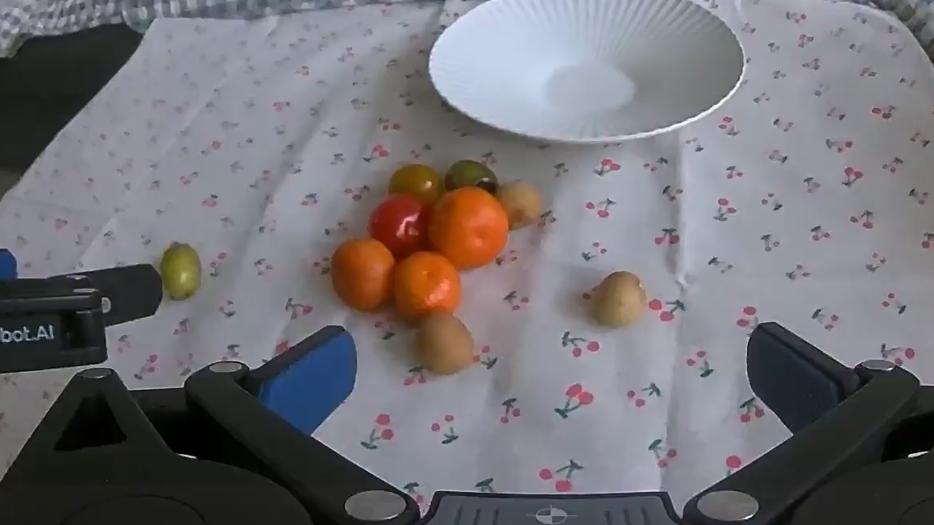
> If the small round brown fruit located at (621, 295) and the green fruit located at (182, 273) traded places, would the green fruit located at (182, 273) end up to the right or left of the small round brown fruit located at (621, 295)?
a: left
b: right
b
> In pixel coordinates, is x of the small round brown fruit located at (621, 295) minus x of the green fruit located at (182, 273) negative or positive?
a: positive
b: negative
a
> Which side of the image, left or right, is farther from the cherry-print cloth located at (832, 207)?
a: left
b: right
a
